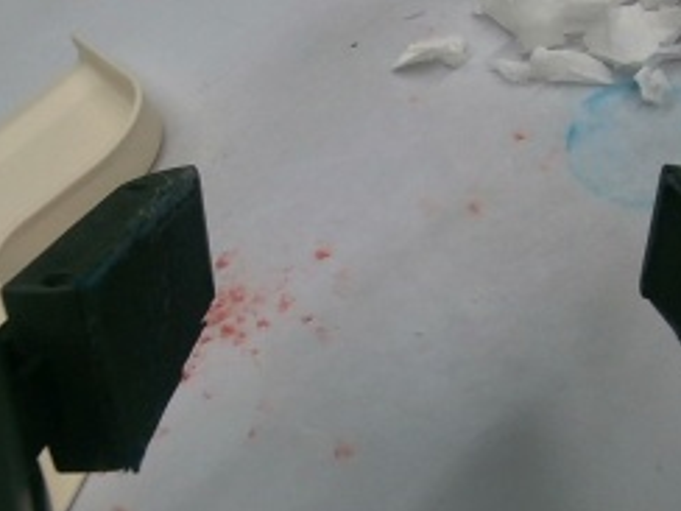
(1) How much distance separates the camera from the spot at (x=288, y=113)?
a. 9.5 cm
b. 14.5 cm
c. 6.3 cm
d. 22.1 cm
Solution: d
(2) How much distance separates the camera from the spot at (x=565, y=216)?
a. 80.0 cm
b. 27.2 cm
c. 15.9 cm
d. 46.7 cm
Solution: c
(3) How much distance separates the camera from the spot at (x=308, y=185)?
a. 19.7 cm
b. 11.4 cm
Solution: a
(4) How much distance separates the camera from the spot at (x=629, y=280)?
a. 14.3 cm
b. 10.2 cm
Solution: a
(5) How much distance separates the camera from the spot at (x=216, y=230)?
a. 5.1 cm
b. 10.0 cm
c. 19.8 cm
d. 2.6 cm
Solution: c
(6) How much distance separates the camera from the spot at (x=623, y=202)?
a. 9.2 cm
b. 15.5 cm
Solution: b
